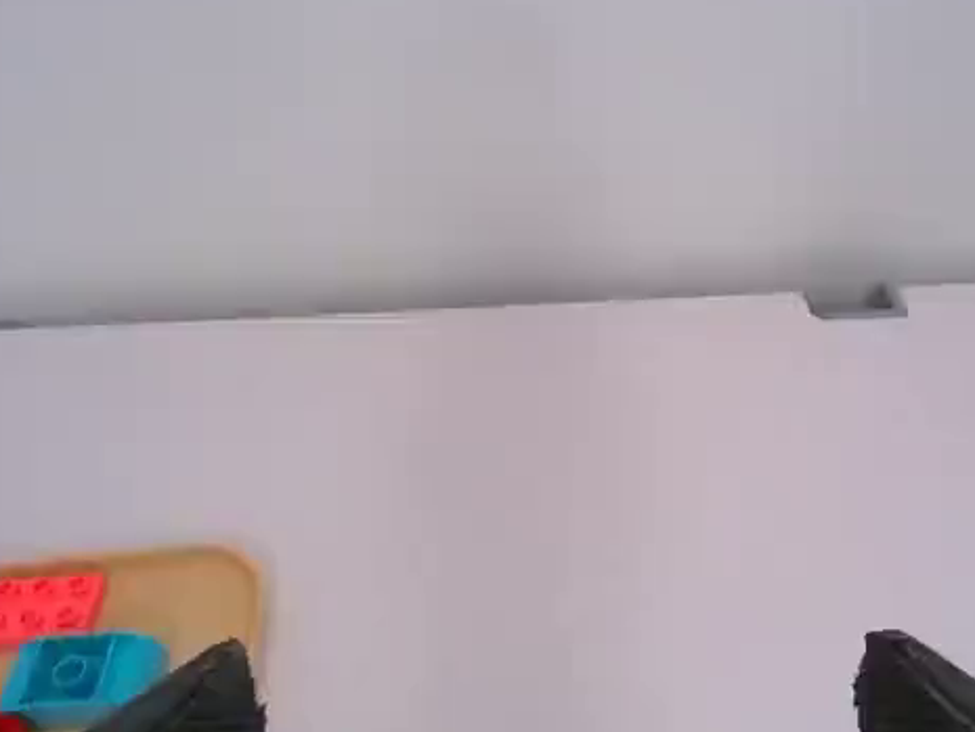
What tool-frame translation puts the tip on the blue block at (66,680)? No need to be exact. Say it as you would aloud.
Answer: left by twenty centimetres, down by nineteen centimetres, forward by eighteen centimetres
